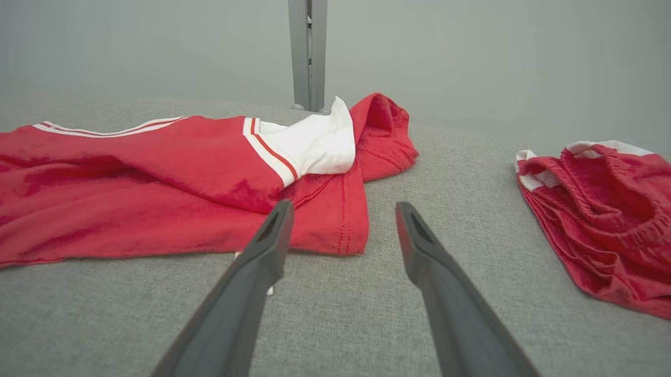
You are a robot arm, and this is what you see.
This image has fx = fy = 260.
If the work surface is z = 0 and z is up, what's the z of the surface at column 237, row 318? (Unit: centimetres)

8.8

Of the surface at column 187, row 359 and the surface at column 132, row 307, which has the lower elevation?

surface at column 132, row 307

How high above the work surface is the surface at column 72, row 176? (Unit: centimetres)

1.6

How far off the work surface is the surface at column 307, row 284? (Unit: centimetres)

0.0

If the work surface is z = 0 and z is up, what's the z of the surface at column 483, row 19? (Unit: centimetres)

7.6

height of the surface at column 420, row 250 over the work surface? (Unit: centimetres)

8.6

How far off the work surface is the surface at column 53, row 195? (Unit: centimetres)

1.5

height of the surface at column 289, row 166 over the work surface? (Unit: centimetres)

2.9

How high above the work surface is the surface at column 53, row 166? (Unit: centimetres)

2.4

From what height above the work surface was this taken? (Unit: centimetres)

15.4

